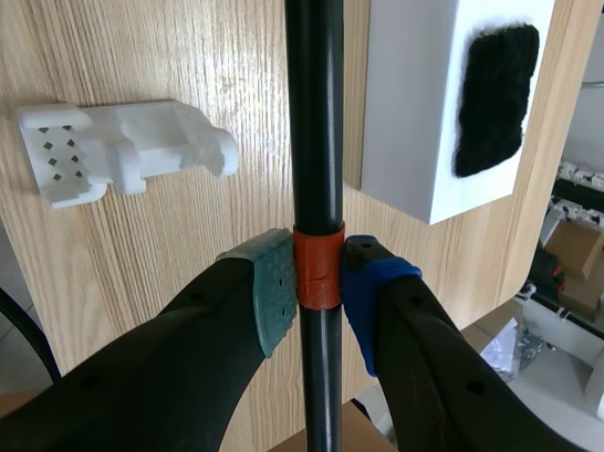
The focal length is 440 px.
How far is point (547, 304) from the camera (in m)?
1.594
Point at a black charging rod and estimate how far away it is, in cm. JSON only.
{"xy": [315, 142], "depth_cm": 10.5}
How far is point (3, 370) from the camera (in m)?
0.875
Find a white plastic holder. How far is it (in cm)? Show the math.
Position in the image: (121, 151)
Opposite edges: (28, 158), (233, 138)
Apparent span = √((233 − 28)² + (158 − 138)²) = 206 px
Actual span ≈ 9.8 cm
Depth = focal length × actual span ÷ apparent span = 440 × 9.8 ÷ 206 = 20.9 cm
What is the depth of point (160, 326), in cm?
7.5
